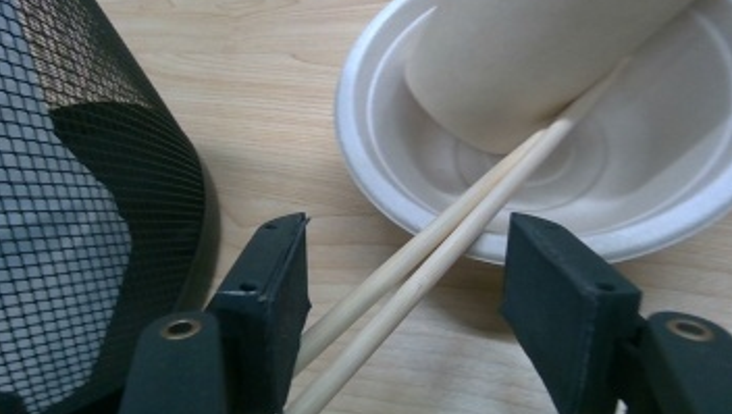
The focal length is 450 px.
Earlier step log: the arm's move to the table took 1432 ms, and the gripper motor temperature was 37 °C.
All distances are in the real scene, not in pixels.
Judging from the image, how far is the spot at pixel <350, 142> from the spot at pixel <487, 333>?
Roughly 8.2 centimetres
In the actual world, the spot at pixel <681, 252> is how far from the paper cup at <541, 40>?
Roughly 8.8 centimetres
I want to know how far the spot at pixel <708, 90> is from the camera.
Roughly 14.5 centimetres
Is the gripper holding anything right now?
No, its jaws are open and the chopsticks lie between them without being gripped.
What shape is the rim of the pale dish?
Round
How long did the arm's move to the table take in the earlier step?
The arm's move to the table took 1432 ms.
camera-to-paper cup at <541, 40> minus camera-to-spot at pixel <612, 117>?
Roughly -4.0 centimetres
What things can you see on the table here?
There is a pale bowl with a cup-like object in it, a pair of wooden chopsticks, and a black mesh container.
